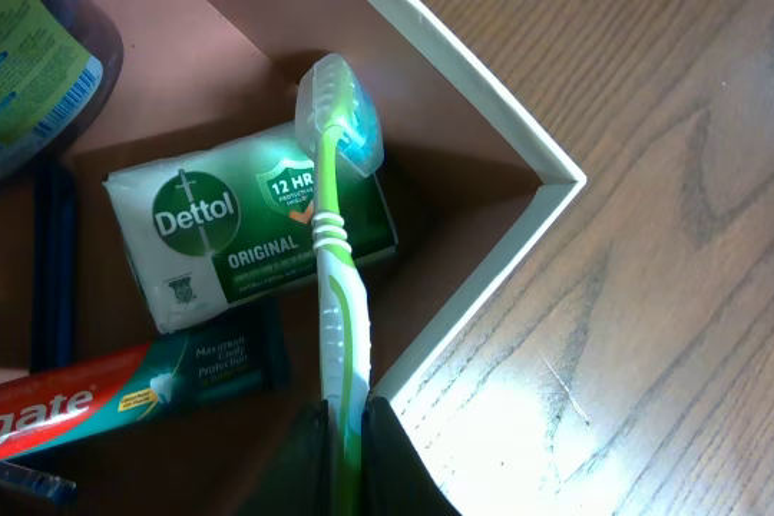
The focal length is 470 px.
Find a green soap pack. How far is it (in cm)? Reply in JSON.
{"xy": [212, 207], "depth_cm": 14.7}
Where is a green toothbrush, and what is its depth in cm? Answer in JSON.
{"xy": [337, 128], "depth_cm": 13.1}
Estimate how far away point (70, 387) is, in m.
0.14
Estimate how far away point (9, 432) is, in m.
0.13
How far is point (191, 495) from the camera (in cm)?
17.7
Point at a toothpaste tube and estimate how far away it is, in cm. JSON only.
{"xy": [217, 360], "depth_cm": 15.3}
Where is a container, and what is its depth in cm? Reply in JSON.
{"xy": [480, 179], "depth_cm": 14.0}
